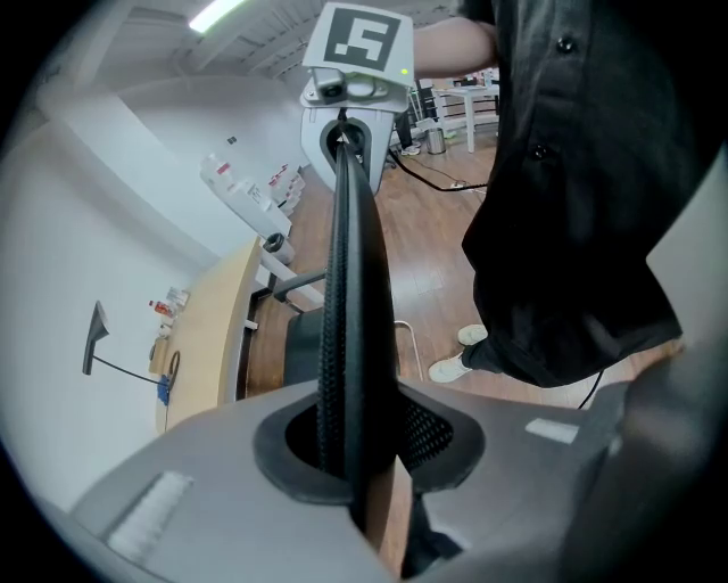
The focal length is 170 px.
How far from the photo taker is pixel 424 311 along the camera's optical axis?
1019mm

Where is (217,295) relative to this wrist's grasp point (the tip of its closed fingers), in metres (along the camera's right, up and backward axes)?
(-0.632, 0.032, -0.493)

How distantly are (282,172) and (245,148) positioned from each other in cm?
73.6

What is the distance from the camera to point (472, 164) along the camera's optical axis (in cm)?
143.3

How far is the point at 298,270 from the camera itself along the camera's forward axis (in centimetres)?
172.0

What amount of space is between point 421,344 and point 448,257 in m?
0.620

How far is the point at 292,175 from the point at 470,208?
2.906 metres

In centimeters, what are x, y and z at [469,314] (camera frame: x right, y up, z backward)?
(62.7, -14.5, -91.0)

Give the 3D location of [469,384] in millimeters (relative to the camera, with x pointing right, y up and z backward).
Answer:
(565, -501, -757)

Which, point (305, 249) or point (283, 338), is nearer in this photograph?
point (283, 338)

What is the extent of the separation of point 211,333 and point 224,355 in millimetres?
167

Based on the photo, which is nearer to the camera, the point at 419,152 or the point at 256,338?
the point at 256,338

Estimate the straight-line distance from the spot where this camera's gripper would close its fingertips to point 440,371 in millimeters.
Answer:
887

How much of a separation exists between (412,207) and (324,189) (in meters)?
1.636

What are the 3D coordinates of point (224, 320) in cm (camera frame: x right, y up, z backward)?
(-48.0, -10.4, -49.2)

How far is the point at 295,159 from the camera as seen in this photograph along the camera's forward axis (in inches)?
135.37

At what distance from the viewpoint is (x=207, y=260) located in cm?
113.8

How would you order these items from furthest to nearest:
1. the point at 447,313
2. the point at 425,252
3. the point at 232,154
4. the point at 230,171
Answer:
the point at 232,154, the point at 230,171, the point at 425,252, the point at 447,313

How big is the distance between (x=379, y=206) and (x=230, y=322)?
1.628m

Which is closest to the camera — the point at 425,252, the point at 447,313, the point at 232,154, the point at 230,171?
the point at 447,313

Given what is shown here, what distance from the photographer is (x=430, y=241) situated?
121.5 centimetres

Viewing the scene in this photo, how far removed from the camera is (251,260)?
2.047ft

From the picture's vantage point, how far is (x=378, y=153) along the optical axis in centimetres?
15.2

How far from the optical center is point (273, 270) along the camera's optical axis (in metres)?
0.819

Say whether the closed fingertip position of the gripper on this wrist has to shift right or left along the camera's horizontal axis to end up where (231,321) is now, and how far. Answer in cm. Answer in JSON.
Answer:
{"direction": "left", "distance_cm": 44.6}

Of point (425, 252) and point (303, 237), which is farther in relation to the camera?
point (303, 237)

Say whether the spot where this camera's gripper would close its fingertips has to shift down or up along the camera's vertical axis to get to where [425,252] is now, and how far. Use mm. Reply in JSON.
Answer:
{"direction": "up", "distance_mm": 334}
